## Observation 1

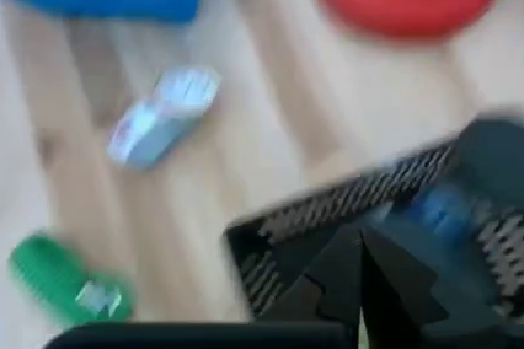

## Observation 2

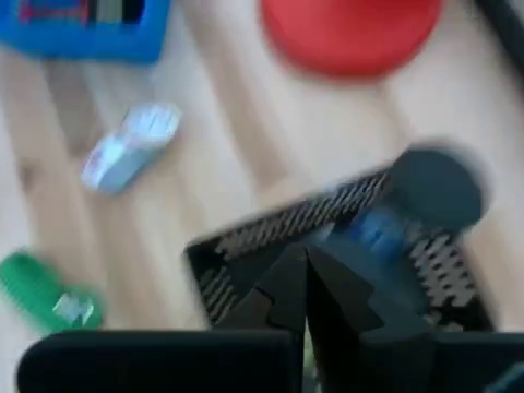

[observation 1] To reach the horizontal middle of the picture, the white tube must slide right.
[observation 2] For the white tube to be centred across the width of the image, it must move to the right.
